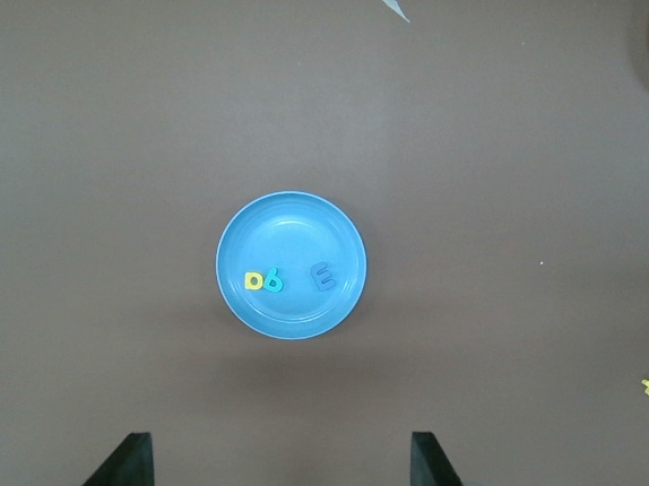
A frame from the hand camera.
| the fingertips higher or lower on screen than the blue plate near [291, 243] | lower |
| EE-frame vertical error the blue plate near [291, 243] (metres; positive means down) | -0.068 |
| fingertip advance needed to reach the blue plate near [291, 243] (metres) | 0.434 |
